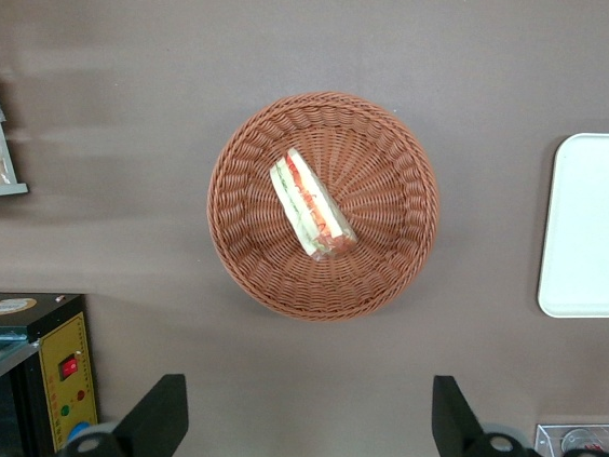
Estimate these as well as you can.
**Question:** Before I pick it up, is the reddish-brown wicker basket wider than 60 cm?
**Answer:** no

